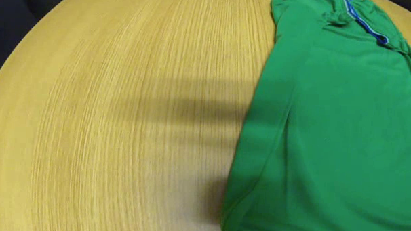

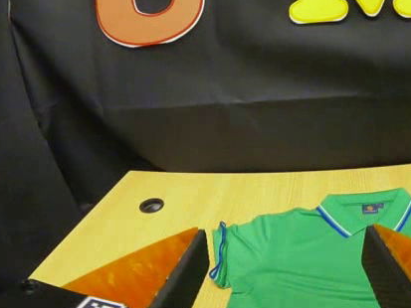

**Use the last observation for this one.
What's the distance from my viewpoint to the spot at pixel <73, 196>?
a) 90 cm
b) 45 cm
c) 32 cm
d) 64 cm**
a) 90 cm

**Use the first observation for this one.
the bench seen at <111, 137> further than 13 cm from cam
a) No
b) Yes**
b) Yes

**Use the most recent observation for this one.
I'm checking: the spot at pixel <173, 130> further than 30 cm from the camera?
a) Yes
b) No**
a) Yes

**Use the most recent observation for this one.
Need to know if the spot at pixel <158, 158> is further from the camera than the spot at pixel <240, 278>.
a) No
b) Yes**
b) Yes

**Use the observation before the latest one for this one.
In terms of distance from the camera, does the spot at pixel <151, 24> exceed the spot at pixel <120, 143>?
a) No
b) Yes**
b) Yes

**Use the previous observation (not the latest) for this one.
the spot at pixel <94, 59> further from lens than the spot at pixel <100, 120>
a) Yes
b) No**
a) Yes

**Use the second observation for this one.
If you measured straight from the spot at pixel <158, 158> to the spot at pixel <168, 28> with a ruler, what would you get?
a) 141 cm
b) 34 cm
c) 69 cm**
b) 34 cm

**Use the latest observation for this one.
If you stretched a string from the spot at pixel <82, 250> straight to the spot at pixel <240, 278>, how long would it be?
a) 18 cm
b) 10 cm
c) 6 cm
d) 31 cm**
d) 31 cm

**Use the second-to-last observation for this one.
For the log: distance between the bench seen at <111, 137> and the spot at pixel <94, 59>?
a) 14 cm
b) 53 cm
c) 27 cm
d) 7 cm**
a) 14 cm

